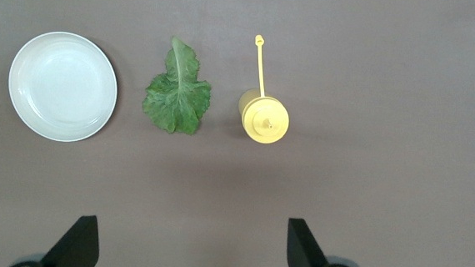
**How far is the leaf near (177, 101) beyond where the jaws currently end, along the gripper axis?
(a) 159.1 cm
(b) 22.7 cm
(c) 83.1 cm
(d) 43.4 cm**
d

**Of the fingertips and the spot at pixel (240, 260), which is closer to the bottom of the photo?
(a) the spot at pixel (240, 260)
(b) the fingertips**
a

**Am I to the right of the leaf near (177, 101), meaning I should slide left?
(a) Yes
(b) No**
a

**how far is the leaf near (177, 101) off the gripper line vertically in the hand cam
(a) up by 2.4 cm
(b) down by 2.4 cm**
a

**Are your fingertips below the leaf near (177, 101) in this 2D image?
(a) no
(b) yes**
b

